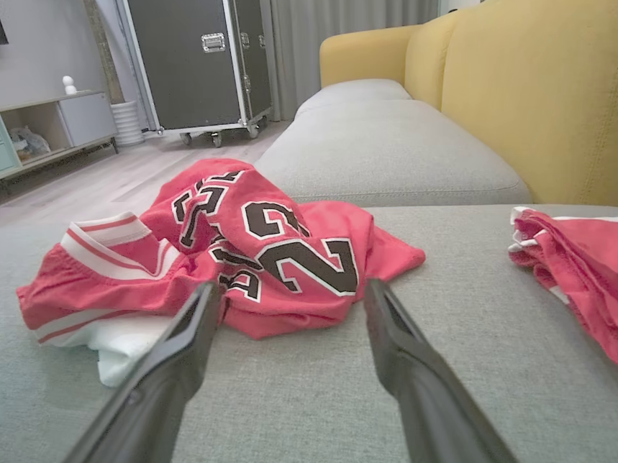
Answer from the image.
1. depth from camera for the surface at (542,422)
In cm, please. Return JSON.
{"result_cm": 18.2}
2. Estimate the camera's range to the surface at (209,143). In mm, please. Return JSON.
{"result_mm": 2949}
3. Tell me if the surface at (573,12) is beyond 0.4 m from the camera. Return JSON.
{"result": true}
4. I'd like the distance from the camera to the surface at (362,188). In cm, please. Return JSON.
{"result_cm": 65.2}
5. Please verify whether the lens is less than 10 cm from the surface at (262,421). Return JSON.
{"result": false}
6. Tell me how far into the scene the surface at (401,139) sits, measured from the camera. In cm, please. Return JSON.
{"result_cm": 82.6}
